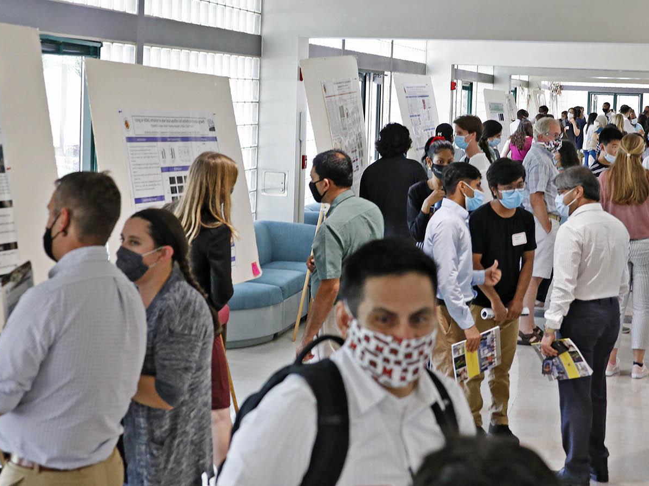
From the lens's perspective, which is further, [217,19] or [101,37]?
[217,19]

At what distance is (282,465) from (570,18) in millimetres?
8365

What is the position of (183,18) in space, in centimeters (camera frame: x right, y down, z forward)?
(-119, -189, 749)

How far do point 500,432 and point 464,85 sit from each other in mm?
14135

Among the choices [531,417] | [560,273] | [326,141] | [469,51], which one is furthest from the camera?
[469,51]

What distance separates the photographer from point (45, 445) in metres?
2.55

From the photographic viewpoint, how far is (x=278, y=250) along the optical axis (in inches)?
353

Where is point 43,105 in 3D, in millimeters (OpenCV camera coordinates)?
(-1191, -586, 3804)

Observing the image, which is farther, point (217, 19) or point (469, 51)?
point (469, 51)

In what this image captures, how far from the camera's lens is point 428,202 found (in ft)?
20.5

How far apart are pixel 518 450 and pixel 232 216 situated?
4.73 metres

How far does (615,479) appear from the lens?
494cm

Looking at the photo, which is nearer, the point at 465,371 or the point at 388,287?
the point at 388,287

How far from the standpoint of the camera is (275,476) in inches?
62.9

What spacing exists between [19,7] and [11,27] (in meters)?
1.56

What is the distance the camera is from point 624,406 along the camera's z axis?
6267mm

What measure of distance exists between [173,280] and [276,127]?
20.5 feet

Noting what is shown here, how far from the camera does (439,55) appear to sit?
15.1m

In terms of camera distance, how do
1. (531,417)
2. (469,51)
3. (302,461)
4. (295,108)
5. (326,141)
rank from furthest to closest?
(469,51) → (295,108) → (326,141) → (531,417) → (302,461)

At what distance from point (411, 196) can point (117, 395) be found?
4199 mm

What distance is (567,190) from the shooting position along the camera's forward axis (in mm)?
4675

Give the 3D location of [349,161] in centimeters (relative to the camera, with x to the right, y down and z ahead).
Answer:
(14, -47, 505)

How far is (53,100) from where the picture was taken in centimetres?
581
